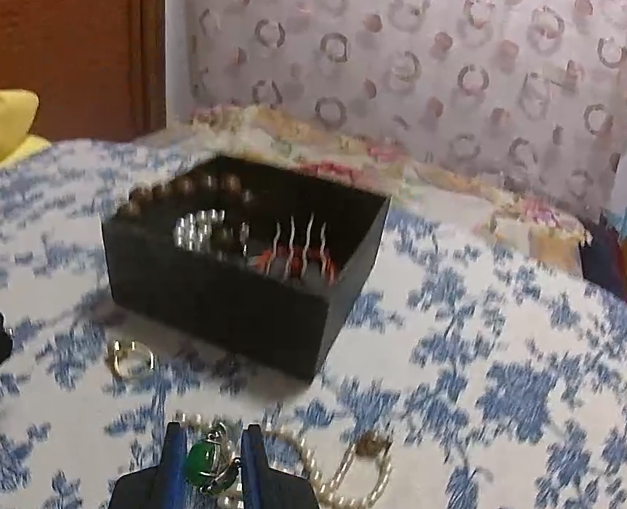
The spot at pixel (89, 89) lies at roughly 1.09 metres from the camera.
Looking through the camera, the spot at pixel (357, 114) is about 2.11 metres away.
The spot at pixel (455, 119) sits 1.98 metres from the camera.
